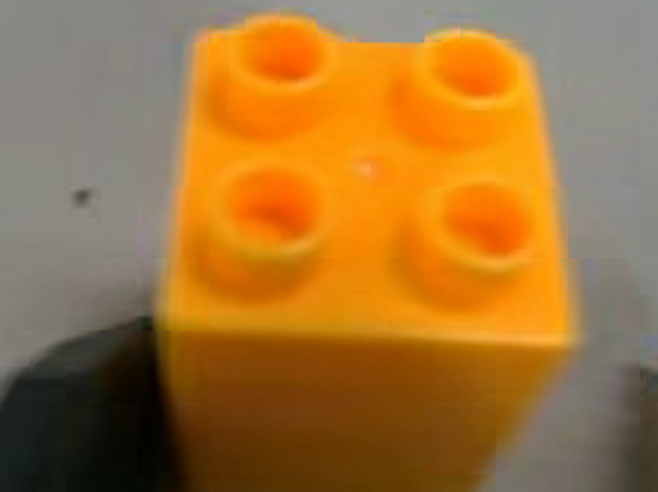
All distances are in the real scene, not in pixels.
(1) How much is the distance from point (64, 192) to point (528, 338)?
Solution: 7.2 cm
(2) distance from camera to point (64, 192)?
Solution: 11.9 cm
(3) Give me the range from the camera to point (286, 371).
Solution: 7.4 cm
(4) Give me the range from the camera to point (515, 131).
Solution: 8.2 cm
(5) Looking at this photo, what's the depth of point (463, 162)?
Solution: 8.0 cm
